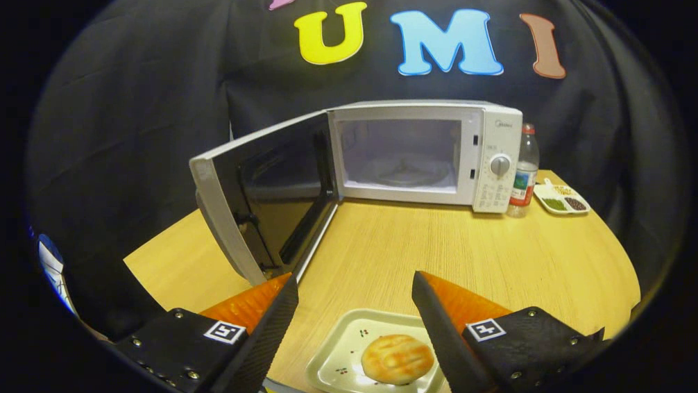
the bottle at (524, 172) depth (from camera) (mm)	344
pixel (229, 104) distance from lens (mm)	924
more distant: pixel (467, 333) or pixel (422, 60)	pixel (422, 60)
measured depth of pixel (248, 338) (mm)	68
pixel (452, 334)/pixel (485, 184) farther from lens	pixel (485, 184)
depth at pixel (330, 285) (mm)	318
